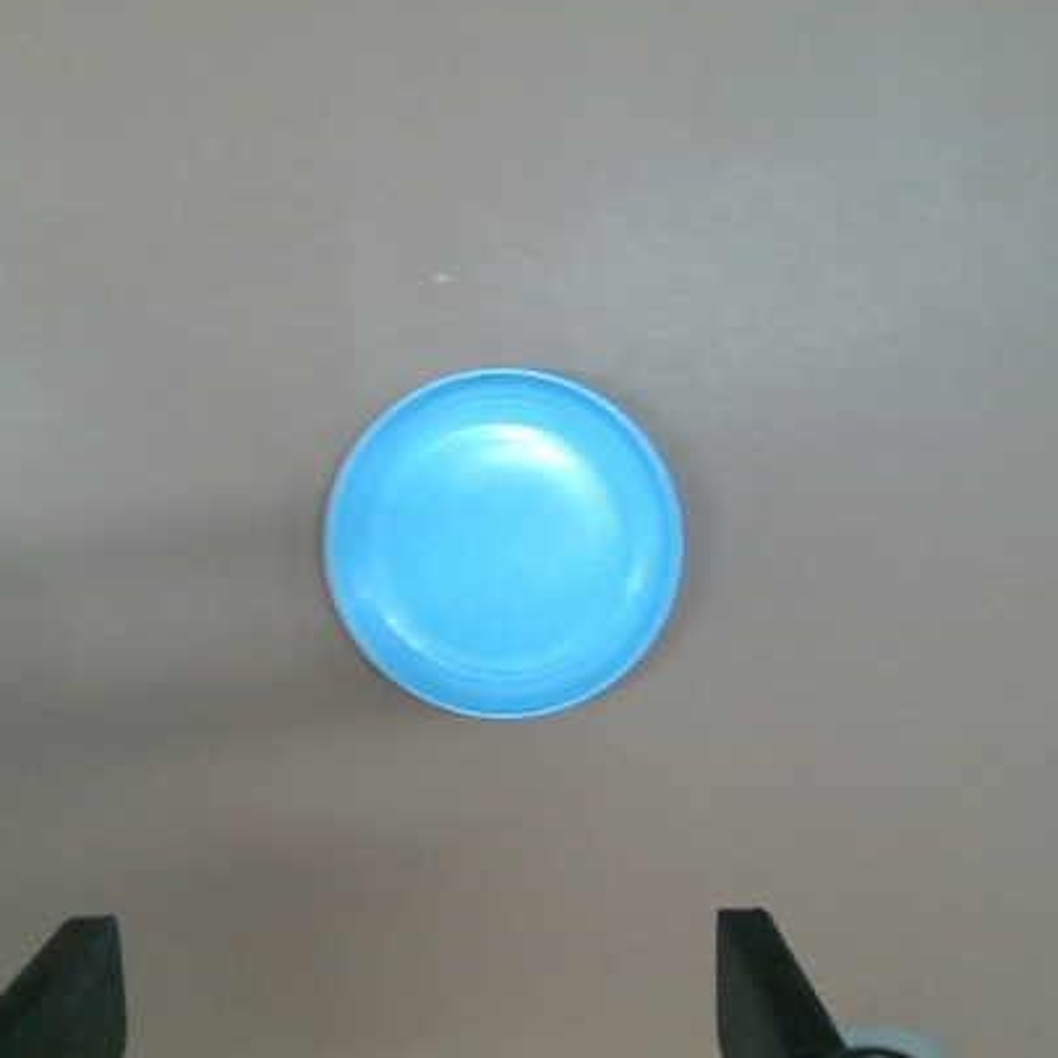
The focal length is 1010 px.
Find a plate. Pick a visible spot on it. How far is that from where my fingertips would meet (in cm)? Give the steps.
Where the fingertips would meet: pixel (420, 928), depth ≈ 16.4 cm
Plate: pixel (502, 544), depth ≈ 57.1 cm
Forward = object depth − fingertip depth = 57.1 − 16.4 = 40.7 cm
Right of the fingertips ≈ 2.0 cm
Down from the fingertips ≈ -6.9 cm
Distance = √(forward² + right² + down²) = √(40.7² + 2.0² + (-6.9)²) = 41.3 cm
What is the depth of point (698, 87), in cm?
53.7
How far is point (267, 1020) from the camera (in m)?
0.643
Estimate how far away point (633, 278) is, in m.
0.555
